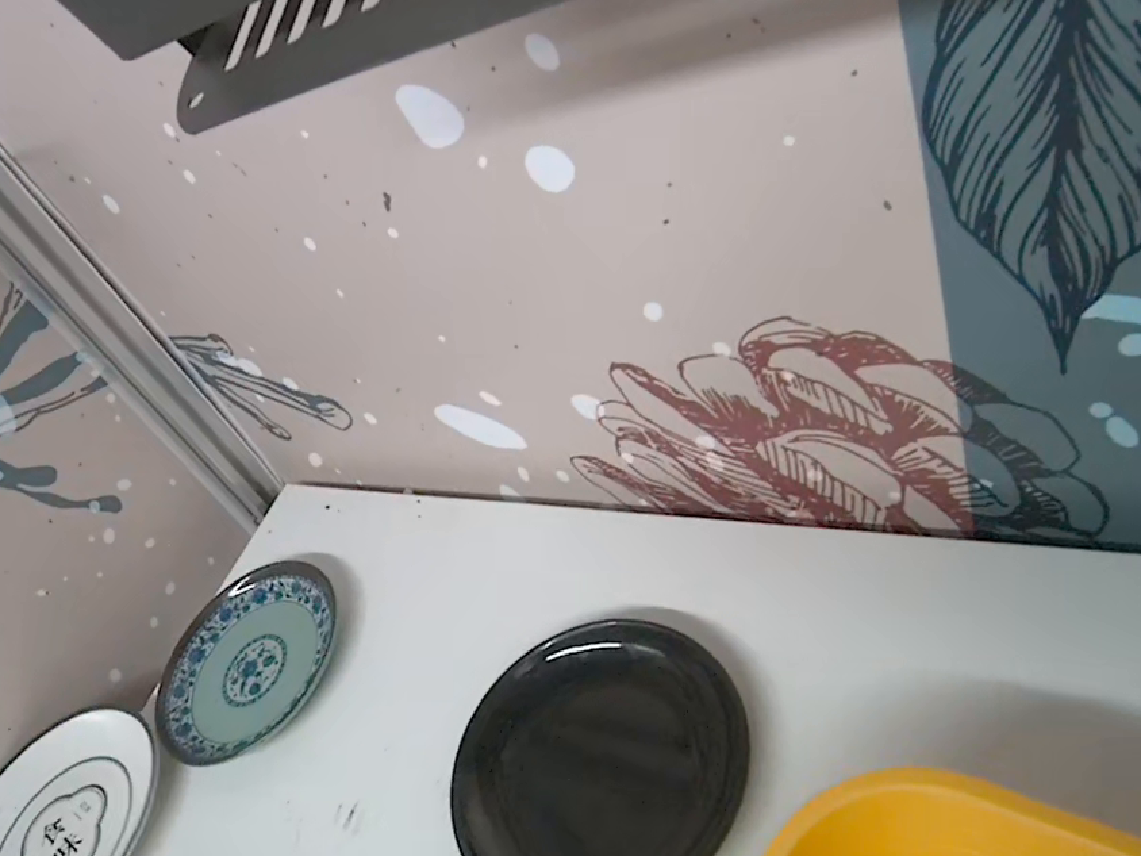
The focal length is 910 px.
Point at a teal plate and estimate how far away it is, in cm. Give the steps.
Location: (258, 641)
Edge pixels: (171, 751), (324, 575)
Size in the image = √((324 - 171)² + (751 - 575)²) = 233 px
Actual size ≈ 15.3 cm
Distance = focal length · actual size / size in the image = 910 · 15.3 / 233 = 59.8 cm
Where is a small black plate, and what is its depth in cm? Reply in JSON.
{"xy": [602, 766], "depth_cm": 44.6}
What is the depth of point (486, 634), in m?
0.545
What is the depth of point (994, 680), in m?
0.385
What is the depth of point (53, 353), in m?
0.671
